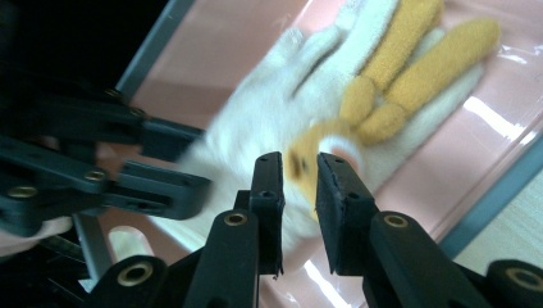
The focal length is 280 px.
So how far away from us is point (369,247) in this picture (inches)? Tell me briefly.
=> The estimated depth of point (369,247) from the camera is 2.9 inches.
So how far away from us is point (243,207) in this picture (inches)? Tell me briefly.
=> The estimated depth of point (243,207) from the camera is 3.2 inches.
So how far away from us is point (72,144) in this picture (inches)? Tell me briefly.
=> The estimated depth of point (72,144) from the camera is 5.9 inches.
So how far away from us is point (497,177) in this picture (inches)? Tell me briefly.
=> The estimated depth of point (497,177) from the camera is 5.4 inches.
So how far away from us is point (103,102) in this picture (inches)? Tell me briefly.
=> The estimated depth of point (103,102) from the camera is 6.2 inches.
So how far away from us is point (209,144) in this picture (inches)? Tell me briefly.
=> The estimated depth of point (209,144) from the camera is 6.3 inches.
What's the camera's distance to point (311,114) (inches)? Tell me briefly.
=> Along the camera's viewing axis, point (311,114) is 6.0 inches out.
